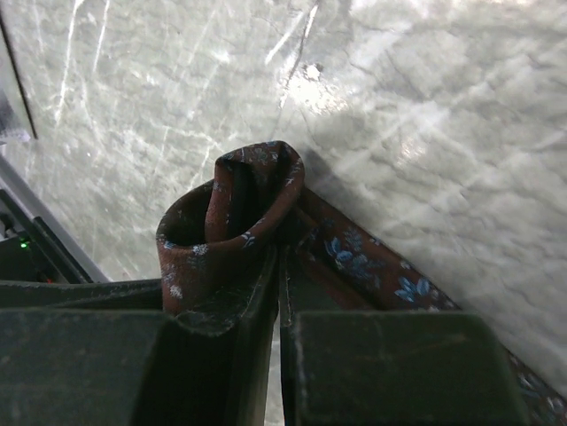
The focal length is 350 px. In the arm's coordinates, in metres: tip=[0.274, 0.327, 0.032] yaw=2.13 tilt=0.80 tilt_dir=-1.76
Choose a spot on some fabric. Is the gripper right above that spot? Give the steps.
Fabric: at (257, 204)
Spot straight below the gripper: (301, 240)
Offset right in the picture ≈ -0.003 m
Offset up in the picture ≈ 0.025 m
Picture right, in the arm's axes = (cos(yaw), sin(yaw)) = (cos(2.13), sin(2.13)) = (-0.531, 0.848)
Picture up, in the arm's axes = (-sin(yaw), cos(yaw)) = (-0.848, -0.531)
Move = offset right × picture right + offset up × picture up = -0.003 × (-0.531, 0.848) + 0.025 × (-0.848, -0.531) = (-0.020, -0.016) m
Goal = tip + move = (0.274, 0.327) + (-0.020, -0.016) = (0.254, 0.311) m
Distance to move = √((-0.020)² + (-0.016)²) = 0.026 m
Lined up (within 0.02 m)? 0.026 ≥ 0.02, so no
